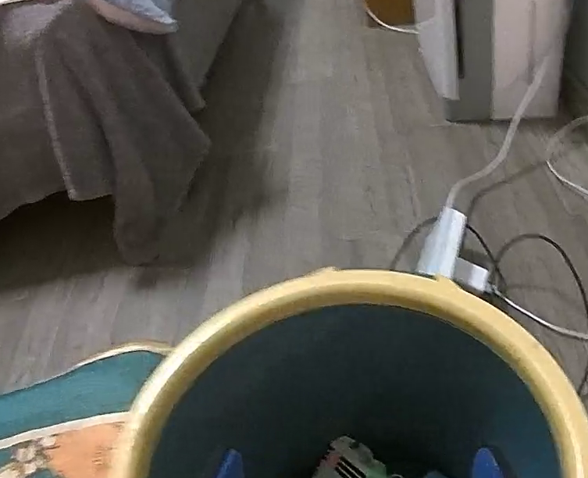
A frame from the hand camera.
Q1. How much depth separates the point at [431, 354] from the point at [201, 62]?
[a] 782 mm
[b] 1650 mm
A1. a

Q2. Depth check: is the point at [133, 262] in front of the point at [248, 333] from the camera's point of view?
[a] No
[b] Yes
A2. a

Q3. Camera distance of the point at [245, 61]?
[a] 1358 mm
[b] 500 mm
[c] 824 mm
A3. a

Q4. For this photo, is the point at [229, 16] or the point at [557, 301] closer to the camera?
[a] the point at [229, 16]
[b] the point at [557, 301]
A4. b

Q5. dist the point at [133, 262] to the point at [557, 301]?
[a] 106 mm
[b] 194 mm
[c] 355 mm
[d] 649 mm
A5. d

